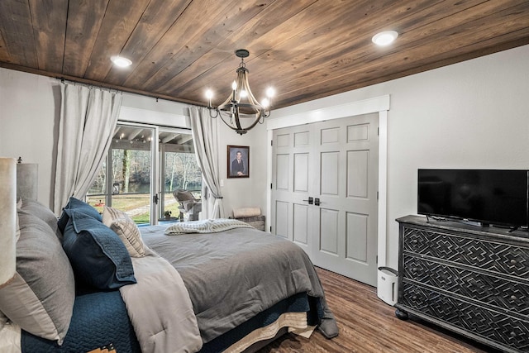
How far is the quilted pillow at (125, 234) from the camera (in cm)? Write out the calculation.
Edges: (105, 206), (145, 255)
Physical size ~ 43.9 cm
Apparent size = sqrt((145 - 105)**2 + (255 - 206)**2) = 63 px
Focal length ~ 270 px
Distance = focal length * physical size / apparent size = 270 * 43.9 / 63 = 188.1 cm
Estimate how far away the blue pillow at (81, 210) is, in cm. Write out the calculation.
Edges: (57, 227), (100, 213)
Physical size ~ 37.0 cm
Apparent size = sqrt((100 - 57)**2 + (227 - 213)**2) = 45 px
Distance = focal length * physical size / apparent size = 270 * 37.0 / 45 = 222.0 cm
